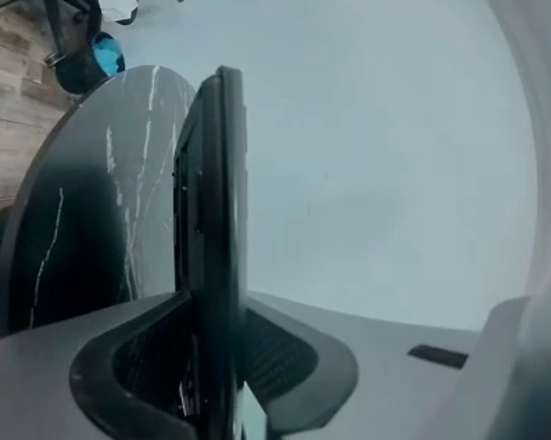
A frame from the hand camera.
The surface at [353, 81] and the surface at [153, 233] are 90.8cm apart.
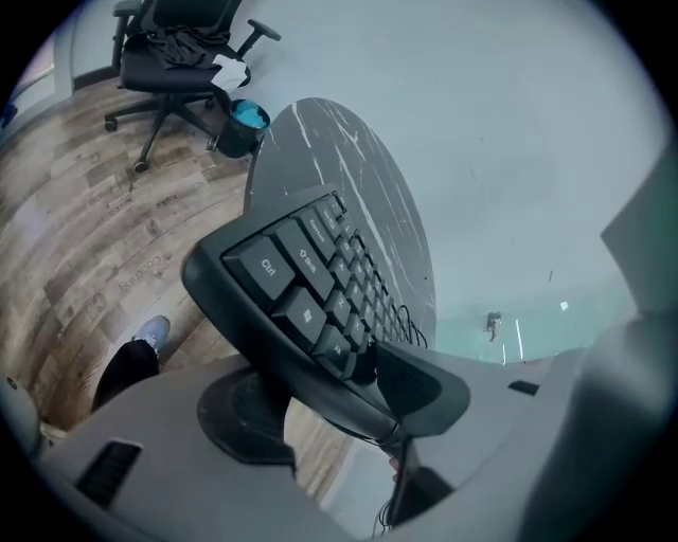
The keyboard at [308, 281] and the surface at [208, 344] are 77.1cm apart.
